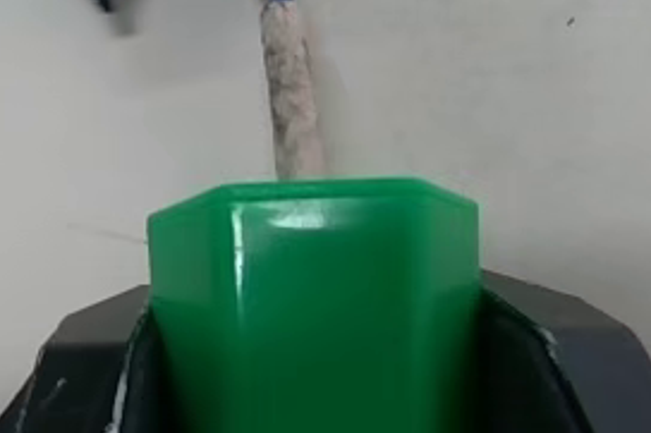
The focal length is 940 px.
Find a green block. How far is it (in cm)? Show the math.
Pixel: (312, 305)
Endpoints: (167, 360), (473, 351)
Apparent size = sqrt((473 - 167)^2 + (360 - 351)^2) = 306 px
True size ≈ 2.7 cm
Depth = focal length * true size / apparent size = 940 * 2.7 / 306 = 8.3 cm
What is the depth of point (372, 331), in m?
0.08
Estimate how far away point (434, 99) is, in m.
0.11
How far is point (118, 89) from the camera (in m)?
0.11
